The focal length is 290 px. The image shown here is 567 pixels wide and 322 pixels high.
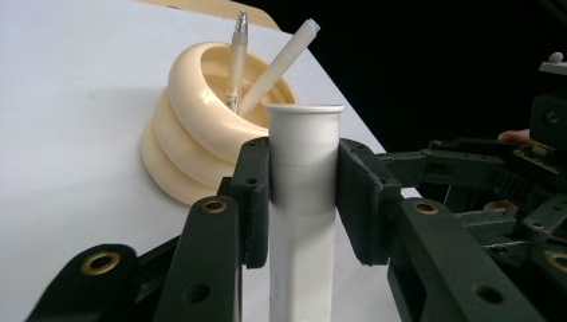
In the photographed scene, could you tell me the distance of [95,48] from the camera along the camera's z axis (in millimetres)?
267

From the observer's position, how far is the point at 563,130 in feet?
0.531

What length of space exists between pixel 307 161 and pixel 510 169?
0.163 meters

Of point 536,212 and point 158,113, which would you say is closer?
point 536,212

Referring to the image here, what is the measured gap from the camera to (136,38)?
1.012 feet

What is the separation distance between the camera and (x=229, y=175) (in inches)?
7.65

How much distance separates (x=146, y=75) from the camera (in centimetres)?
28.6

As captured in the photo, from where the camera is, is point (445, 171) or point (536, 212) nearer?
point (536, 212)

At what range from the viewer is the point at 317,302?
0.318ft

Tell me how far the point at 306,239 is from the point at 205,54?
0.159m

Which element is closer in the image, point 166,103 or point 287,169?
point 287,169

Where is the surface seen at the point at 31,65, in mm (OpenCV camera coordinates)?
(-195, -74, 221)

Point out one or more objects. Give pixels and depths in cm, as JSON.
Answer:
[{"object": "white tube", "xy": [303, 201], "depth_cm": 8.9}]

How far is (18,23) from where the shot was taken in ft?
0.771

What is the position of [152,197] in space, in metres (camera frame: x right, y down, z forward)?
(-0.100, 0.028, 0.219)

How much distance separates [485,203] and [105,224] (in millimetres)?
257

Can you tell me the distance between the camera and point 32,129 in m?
0.196

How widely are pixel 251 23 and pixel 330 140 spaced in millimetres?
500
